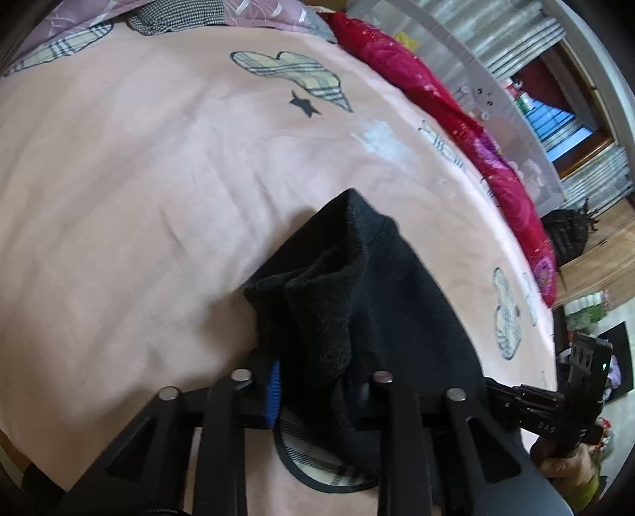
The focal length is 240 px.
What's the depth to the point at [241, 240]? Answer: About 15.5 centimeters.
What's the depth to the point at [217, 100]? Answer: About 19.2 centimeters.
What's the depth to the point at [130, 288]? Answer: About 10.8 centimeters.
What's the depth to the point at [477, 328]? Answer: About 30.3 centimeters.
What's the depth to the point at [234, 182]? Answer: About 16.8 centimeters.
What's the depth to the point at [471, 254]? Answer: About 38.3 centimeters.
